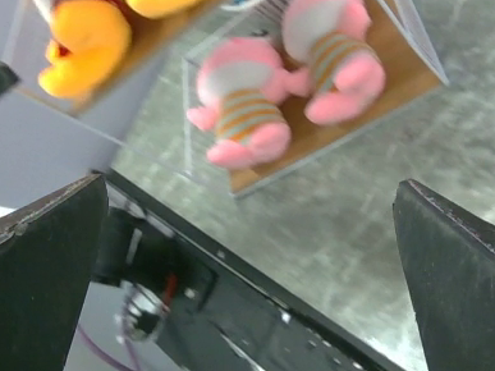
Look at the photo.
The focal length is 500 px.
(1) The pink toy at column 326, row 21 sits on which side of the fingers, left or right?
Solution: right
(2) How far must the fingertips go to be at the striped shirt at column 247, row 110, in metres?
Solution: 0.441 m
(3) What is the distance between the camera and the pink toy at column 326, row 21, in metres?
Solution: 0.549 m
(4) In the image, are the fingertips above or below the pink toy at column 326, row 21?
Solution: below
